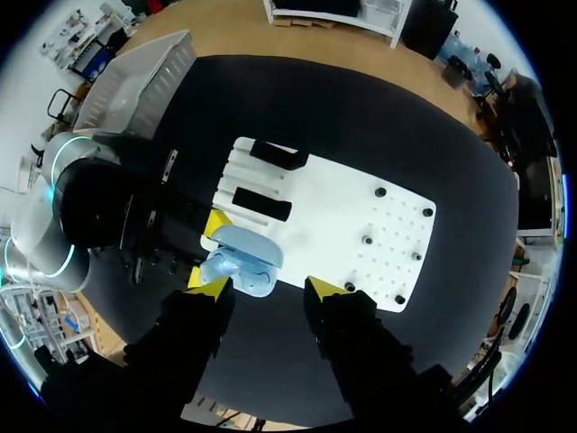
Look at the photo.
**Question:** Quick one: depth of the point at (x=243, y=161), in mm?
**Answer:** Depth: 239 mm.

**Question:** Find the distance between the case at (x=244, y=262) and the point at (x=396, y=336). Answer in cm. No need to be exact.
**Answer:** I get 27 cm.

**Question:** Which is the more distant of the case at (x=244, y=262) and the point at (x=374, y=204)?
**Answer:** Farther: the point at (x=374, y=204)

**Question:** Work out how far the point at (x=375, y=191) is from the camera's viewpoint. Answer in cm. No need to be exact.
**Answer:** It's about 21 cm away.

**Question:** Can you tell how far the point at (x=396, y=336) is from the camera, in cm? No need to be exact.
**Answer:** 20 cm.

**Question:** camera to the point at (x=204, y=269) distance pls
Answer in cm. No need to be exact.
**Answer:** 12 cm.

